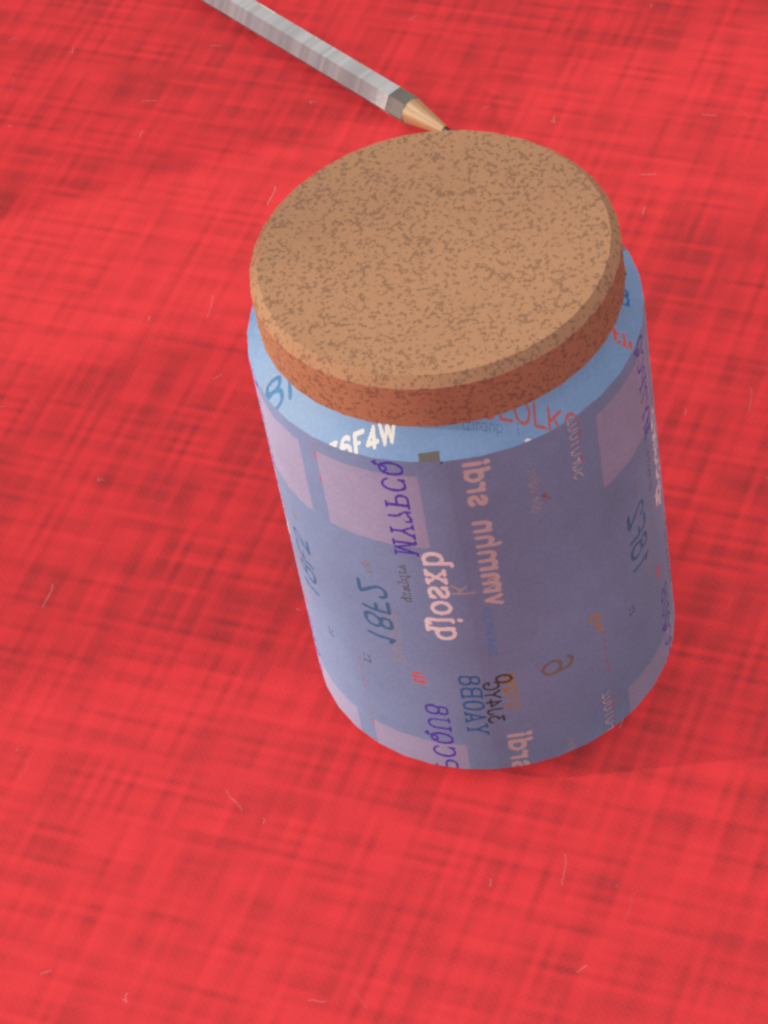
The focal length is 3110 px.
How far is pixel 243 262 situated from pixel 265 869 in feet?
0.676

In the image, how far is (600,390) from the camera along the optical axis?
0.651m

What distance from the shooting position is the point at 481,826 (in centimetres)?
71.8

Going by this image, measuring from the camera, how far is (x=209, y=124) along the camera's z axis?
2.949 feet

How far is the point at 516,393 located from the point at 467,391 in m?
0.011

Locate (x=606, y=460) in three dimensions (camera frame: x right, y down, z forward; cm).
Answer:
(4.7, -1.1, 66.5)

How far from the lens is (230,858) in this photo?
721 millimetres

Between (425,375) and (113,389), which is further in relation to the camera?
(113,389)

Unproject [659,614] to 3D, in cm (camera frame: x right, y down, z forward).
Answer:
(6.4, 2.4, 72.1)

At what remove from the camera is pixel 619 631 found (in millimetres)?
705

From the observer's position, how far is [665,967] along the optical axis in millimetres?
685

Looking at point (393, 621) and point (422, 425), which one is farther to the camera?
point (393, 621)

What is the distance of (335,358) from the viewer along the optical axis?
2.100 ft

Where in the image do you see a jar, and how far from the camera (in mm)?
(465,445), 644 mm

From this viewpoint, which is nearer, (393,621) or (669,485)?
(393,621)

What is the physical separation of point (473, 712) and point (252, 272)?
116mm

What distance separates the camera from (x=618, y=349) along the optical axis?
65.6 centimetres

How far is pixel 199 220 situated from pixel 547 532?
23.8 cm
